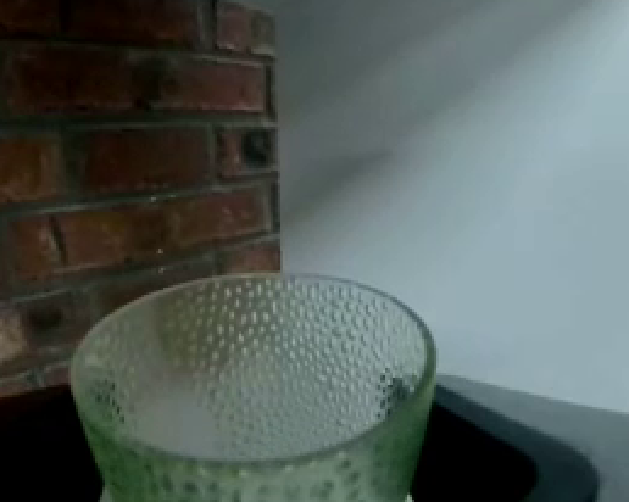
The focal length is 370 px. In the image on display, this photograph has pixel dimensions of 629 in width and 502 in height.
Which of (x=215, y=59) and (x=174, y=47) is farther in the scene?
(x=215, y=59)

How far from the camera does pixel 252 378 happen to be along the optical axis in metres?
0.114

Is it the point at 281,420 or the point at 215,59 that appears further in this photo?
the point at 215,59

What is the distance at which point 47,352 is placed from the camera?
0.219 metres

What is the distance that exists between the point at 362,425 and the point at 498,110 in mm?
132

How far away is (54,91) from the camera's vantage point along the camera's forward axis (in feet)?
0.615

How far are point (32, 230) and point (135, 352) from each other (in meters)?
0.171

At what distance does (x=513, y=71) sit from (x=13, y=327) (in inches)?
12.53

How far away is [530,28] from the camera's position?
4.97 inches

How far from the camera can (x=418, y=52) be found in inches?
6.26

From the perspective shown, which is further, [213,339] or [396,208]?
[396,208]

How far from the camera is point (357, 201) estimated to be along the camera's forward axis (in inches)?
8.05

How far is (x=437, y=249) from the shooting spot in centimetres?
18.1

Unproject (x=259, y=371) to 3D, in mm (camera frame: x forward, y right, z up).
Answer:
(113, -16, -38)

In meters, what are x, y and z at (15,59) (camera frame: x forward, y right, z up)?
(0.163, -0.183, 0.118)

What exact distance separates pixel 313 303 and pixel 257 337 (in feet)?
0.067

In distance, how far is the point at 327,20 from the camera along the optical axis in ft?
0.603
